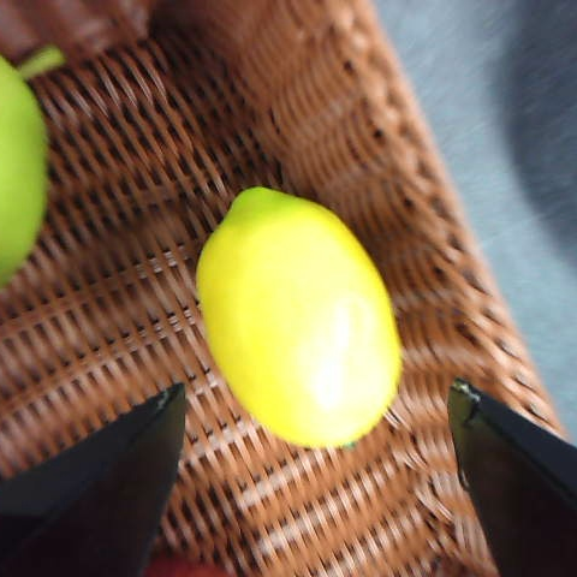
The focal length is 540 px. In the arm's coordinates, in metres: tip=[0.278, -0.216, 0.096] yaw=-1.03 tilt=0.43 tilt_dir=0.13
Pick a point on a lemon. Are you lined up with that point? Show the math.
Lemon: at (299, 319)
Spot straight below the gripper: (308, 390)
Offset right in the image ≈ -0.003 m
Offset up in the image ≈ 0.019 m
Image right, in the arm's axes = (cos(yaw), sin(yaw)) = (cos(-1.03), sin(-1.03)) = (0.515, -0.857)
Image up, in the arm's axes = (-sin(yaw), cos(yaw)) = (0.857, 0.515)
Move = offset right × image right + offset up × image up = -0.003 × (0.515, -0.857) + 0.019 × (0.857, 0.515) = (0.015, 0.012) m
Goal = tip + move = (0.278, -0.216) + (0.015, 0.012) = (0.293, -0.204) m
Length of the move = √(0.015² + 0.012²) = 0.019 m
Lined up (within 0.02 m)? 0.019 < 0.02, so yes
